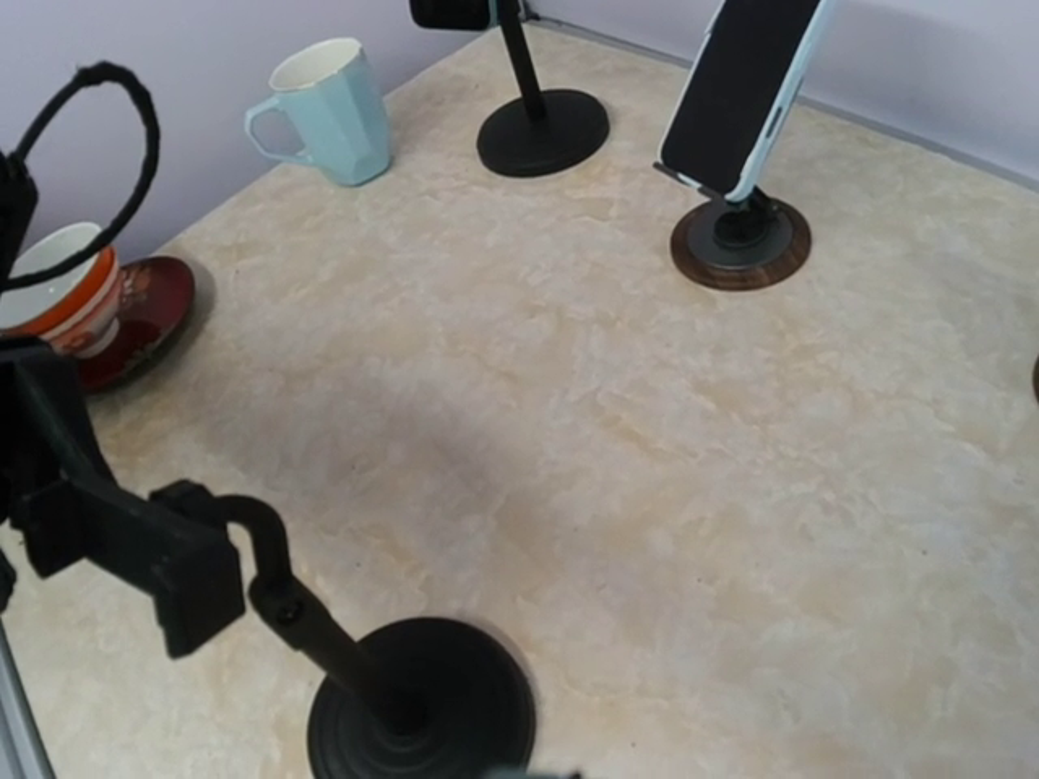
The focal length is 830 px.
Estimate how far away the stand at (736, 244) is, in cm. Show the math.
True span ≈ 9.2 cm
Opposite edges: (675, 261), (807, 225)
Span in the image = sqrt((807 - 675)^2 + (261 - 225)^2) = 137 px
Depth = focal length * true span / span in the image = 830 * 9.2 / 137 = 55.7 cm
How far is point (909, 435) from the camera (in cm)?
41.5
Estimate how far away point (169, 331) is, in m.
0.63
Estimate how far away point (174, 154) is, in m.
0.76
